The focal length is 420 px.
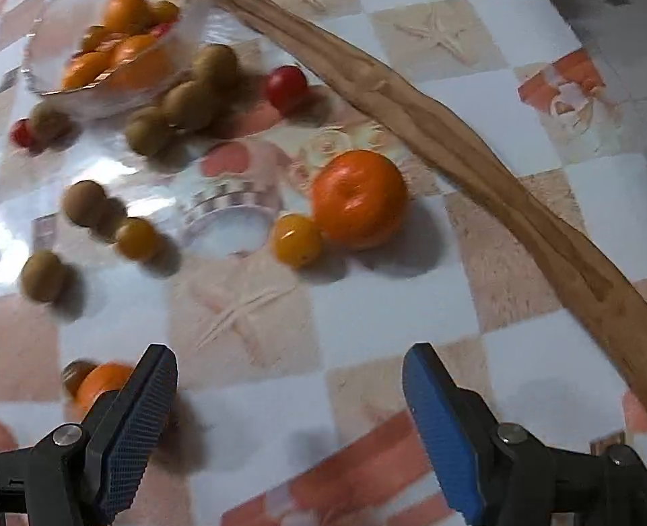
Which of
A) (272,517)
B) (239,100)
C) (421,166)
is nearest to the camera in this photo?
(272,517)

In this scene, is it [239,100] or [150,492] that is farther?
[239,100]

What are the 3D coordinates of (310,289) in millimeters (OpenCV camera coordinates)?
(-6, 11, 175)

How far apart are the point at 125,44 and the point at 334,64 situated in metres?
0.12

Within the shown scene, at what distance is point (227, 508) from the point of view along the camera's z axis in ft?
0.49

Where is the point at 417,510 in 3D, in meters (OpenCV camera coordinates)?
(0.040, 0.100, 0.144)

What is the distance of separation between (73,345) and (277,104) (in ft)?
0.52

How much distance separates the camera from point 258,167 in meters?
0.19

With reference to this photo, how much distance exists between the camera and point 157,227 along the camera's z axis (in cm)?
19.1

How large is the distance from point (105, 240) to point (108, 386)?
86 millimetres

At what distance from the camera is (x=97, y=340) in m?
0.18

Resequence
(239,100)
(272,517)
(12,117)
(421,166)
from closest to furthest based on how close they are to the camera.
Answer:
(272,517)
(421,166)
(239,100)
(12,117)

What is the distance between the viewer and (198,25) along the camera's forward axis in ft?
0.61

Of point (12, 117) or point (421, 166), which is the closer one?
point (421, 166)

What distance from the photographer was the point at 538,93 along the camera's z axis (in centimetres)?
18.7

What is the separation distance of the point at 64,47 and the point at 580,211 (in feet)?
1.04

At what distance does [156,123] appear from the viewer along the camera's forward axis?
7.26 inches

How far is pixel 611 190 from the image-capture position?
0.17 m

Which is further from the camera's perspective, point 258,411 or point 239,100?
point 239,100

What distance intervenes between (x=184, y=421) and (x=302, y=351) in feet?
0.20

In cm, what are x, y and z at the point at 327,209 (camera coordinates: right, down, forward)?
(0.2, -2.0, 15.7)

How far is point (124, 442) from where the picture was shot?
0.07 meters

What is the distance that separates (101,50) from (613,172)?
29.0cm
